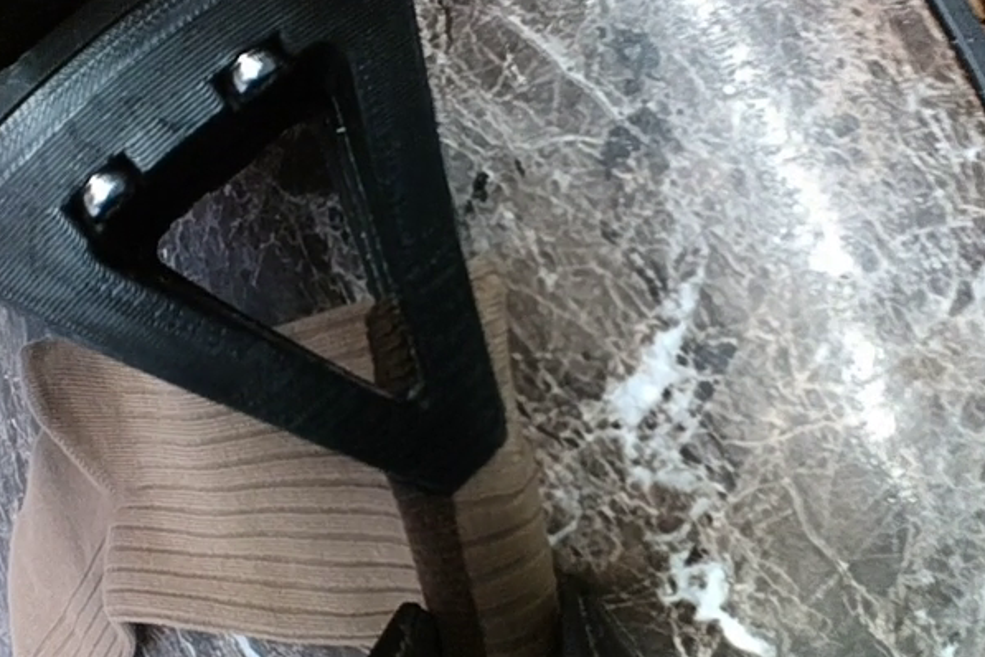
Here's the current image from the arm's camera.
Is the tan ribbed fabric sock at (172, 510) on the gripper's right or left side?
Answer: left
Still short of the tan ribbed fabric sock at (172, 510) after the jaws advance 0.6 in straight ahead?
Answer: yes
